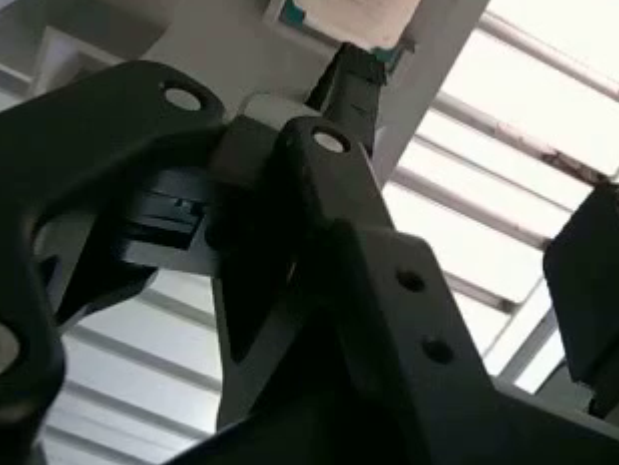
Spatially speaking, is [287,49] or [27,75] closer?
[287,49]

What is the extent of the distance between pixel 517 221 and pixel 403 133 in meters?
0.071

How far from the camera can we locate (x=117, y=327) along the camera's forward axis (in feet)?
1.396

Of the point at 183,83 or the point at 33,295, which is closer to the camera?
the point at 33,295

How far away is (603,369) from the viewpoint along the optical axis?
0.421ft

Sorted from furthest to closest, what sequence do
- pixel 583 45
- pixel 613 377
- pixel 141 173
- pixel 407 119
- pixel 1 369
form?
pixel 407 119 → pixel 583 45 → pixel 613 377 → pixel 141 173 → pixel 1 369

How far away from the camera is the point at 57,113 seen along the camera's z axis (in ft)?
0.326

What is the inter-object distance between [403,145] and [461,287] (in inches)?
3.35

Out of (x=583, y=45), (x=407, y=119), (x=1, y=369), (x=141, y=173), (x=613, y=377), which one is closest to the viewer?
(x=1, y=369)

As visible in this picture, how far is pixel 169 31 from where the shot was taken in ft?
1.066

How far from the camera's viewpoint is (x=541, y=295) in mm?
376

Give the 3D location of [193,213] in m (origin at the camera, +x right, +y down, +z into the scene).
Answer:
(-0.016, -0.003, 0.112)

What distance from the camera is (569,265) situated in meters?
0.148

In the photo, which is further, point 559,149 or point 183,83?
point 559,149

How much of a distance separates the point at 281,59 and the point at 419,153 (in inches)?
2.85

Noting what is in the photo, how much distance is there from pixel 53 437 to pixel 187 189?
1.331ft

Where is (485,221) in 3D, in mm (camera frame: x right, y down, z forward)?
(82, -5, 361)

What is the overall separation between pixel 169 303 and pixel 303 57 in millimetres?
154

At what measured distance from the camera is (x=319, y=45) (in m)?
0.306

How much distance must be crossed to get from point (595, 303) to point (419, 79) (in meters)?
0.198

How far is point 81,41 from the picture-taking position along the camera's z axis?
292 millimetres

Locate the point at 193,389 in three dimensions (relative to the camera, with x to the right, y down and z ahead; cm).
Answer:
(-6.0, 8.3, 44.2)

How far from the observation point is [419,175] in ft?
1.152
